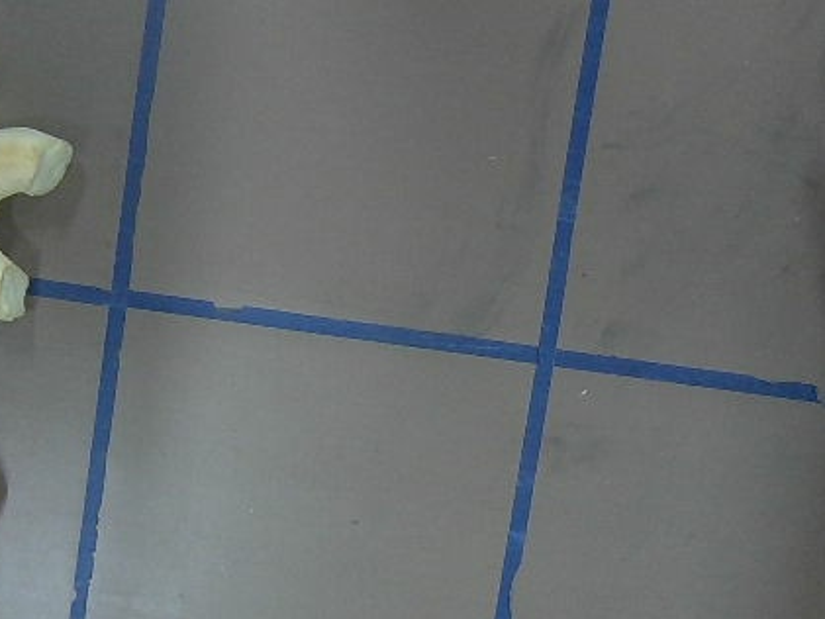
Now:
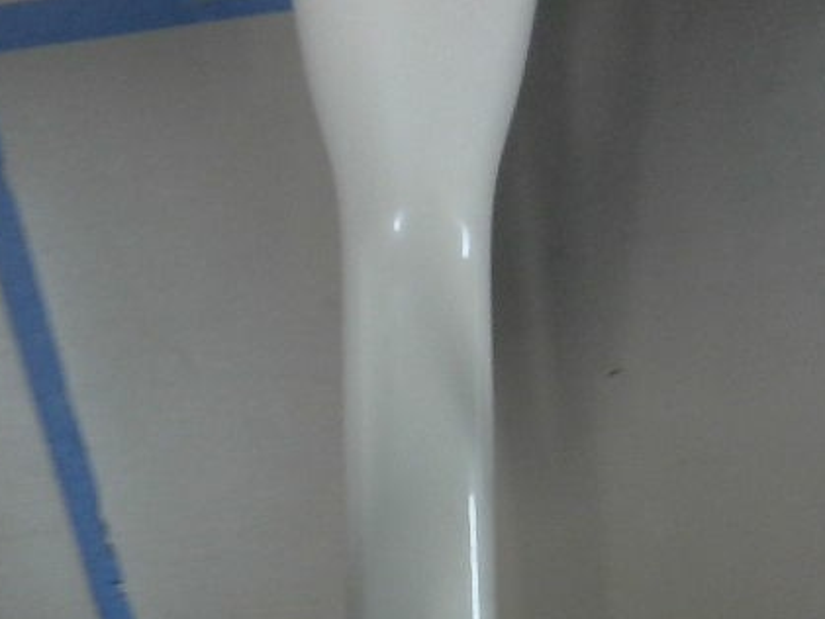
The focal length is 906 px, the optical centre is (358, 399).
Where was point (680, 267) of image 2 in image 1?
[395, 484]
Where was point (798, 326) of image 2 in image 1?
[448, 532]
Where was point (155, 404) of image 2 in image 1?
[141, 469]
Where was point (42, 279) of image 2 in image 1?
[115, 399]
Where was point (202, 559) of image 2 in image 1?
[135, 552]
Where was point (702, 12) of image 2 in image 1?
[422, 376]
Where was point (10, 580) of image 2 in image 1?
[45, 531]
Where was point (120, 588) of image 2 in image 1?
[92, 554]
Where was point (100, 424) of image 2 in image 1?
[114, 470]
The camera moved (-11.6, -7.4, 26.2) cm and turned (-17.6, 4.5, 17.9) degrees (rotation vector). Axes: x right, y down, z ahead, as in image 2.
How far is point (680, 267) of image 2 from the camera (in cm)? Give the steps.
In image 1: (395, 484)
Lens distortion: small
Corrected for the turn = (395, 484) rotated by (17.6, -4.5, -17.9) degrees = (305, 202)
Disparity in x = 305 - 680 = -375 px
Pixels from centre = 305 - 358 = -53 px
Depth = (focal length * move right - pixels from centre * move ahead) / disparity = (906 * (-11.6) - (-53) * 26.2) / (-375) = (-10509.6 - (-1388.6)) / (-375) = -9121 / (-375) = 24.3 cm
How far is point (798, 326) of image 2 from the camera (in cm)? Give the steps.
In image 1: (448, 532)
Lens distortion: small
Corrected for the turn = (448, 532) rotated by (17.6, -4.5, -17.9) degrees = (370, 233)
Disparity in x = 370 - 798 = -428 px
Pixels from centre = 370 - 358 = 12 px
Depth = (focal length * move right - pixels from centre * move ahead) / disparity = (906 * (-11.6) - 12 * 26.2) / (-428) = (-10509.6 - 314.4) / (-428) = -10824 / (-428) = 25.3 cm
